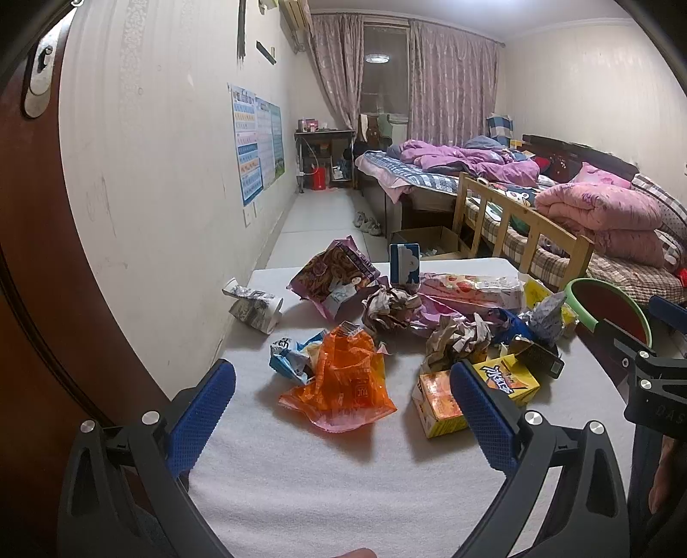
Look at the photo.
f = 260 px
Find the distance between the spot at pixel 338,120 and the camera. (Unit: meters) ~2.83m
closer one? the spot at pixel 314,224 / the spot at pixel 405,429 the spot at pixel 405,429
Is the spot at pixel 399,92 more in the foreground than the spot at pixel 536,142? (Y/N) N
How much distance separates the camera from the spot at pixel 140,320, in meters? ~0.44m
